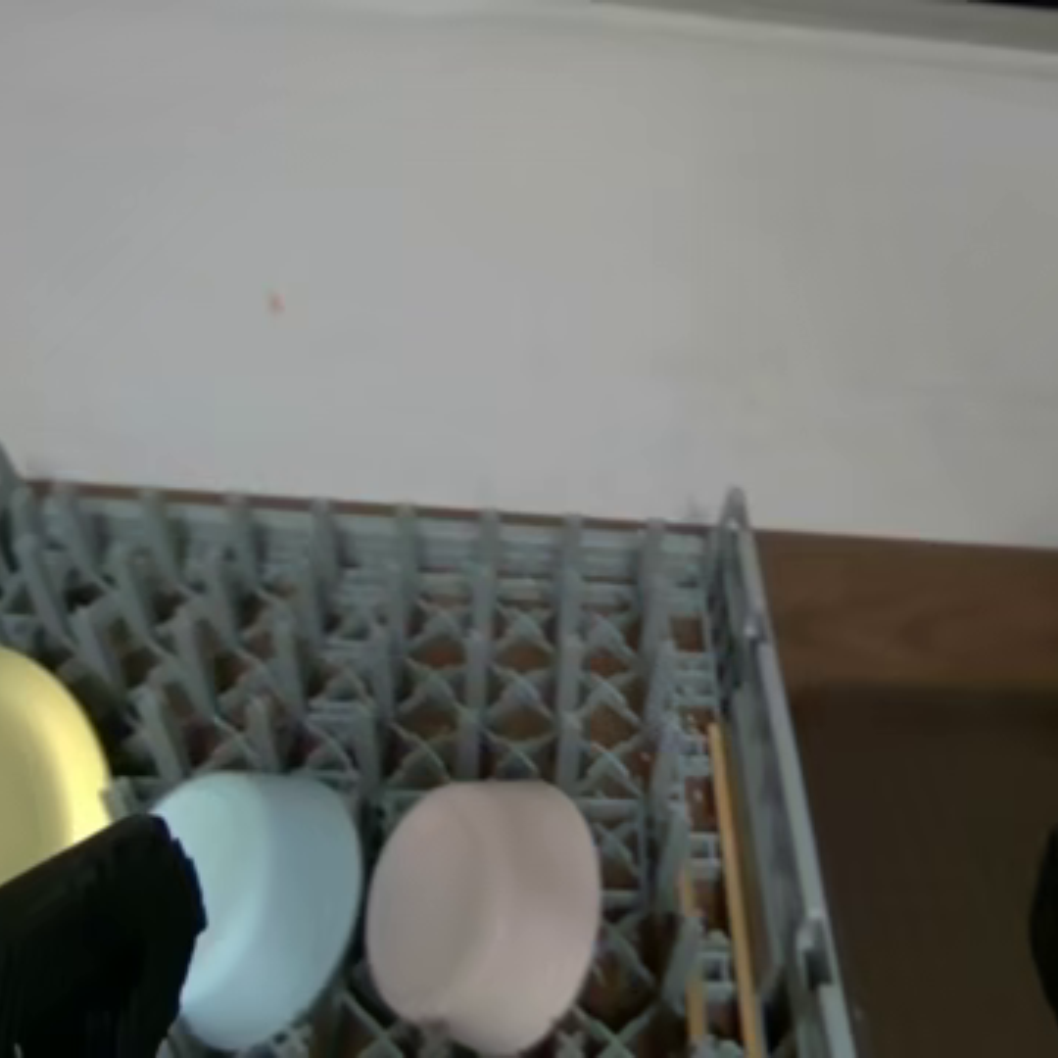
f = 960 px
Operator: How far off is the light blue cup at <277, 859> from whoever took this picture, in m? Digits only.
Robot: 0.393
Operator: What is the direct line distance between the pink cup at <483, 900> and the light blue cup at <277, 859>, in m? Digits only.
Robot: 0.087
